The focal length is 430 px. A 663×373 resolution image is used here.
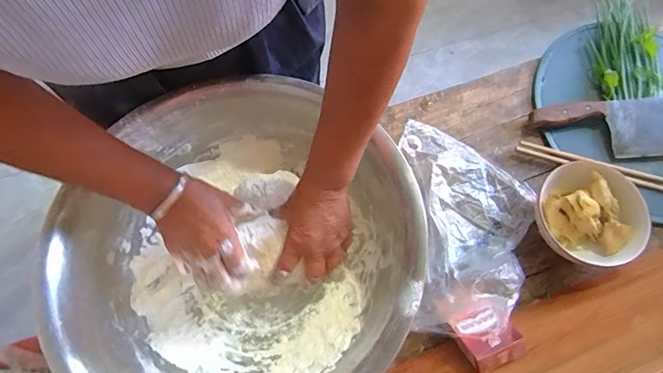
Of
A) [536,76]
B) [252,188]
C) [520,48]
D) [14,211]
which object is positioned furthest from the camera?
[520,48]

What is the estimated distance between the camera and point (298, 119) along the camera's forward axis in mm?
571

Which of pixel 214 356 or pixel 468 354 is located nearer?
pixel 468 354

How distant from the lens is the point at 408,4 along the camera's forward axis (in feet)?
1.078

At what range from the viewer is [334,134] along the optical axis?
431mm

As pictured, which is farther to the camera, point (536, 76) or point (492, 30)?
point (492, 30)

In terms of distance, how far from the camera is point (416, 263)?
44.8 centimetres

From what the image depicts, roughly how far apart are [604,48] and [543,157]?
0.239 m

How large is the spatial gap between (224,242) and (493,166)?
1.272 feet

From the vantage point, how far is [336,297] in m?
0.562

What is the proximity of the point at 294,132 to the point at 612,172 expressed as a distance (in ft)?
1.417

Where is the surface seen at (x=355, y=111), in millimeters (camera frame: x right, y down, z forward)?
(24, -73, 410)

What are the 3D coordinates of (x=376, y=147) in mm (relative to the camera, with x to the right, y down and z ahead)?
(55, -47, 507)

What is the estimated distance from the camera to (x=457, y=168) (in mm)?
600

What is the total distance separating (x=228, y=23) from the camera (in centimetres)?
27.9

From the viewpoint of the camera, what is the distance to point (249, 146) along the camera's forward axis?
60.4cm

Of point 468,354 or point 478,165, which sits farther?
point 478,165

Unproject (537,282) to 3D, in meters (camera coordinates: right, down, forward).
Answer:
(0.277, 0.128, 0.556)

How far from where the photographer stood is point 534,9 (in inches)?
57.04

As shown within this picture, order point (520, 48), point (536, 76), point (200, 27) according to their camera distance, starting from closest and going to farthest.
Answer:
point (200, 27), point (536, 76), point (520, 48)

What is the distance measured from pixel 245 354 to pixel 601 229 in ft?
1.575

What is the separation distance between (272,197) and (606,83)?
1.781 feet

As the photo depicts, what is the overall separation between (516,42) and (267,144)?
119.0 centimetres
